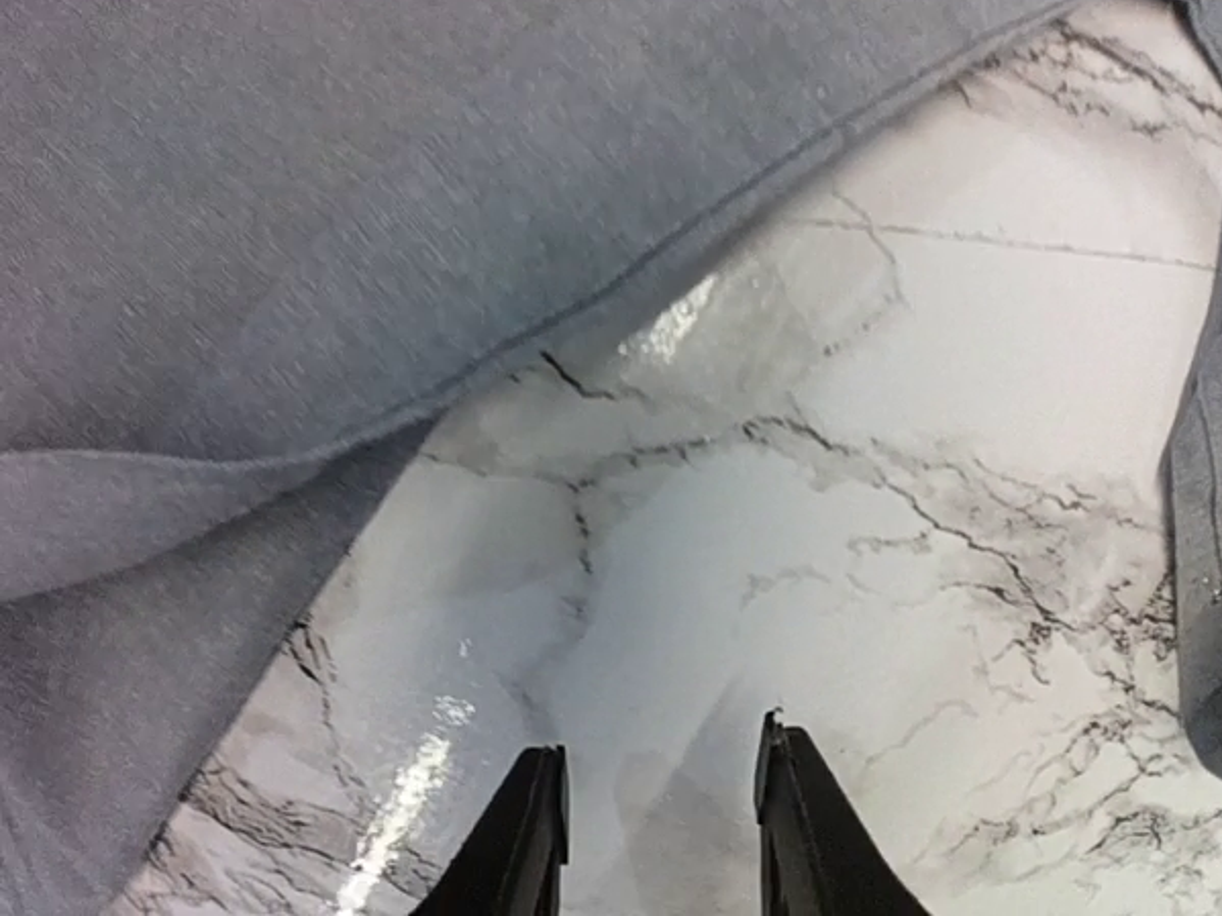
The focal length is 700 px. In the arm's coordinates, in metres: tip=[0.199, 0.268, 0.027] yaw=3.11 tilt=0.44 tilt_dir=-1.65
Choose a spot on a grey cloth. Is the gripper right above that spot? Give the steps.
Grey cloth: pixel (319, 176)
Spot straight below the gripper: (640, 718)
Offset right in the picture ≈ -0.054 m
Offset up in the picture ≈ 0.095 m
Picture right, in the arm's axes = (cos(yaw), sin(yaw)) = (cos(3.11), sin(3.11)) = (-1.000, 0.032)
Picture up, in the arm's axes = (-sin(yaw), cos(yaw)) = (-0.032, -1.000)
Move = offset right * picture right + offset up * picture up = -0.054 * (-1.000, 0.032) + 0.095 * (-0.032, -1.000) = (0.051, -0.097) m
Target = tip + move = (0.199, 0.268) + (0.051, -0.097) = (0.250, 0.171) m
Distance to move = sqrt(0.051^2 + (-0.097)^2) = 0.110 m
Lined up (within 0.02 m)? 0.110 >= 0.02, so no
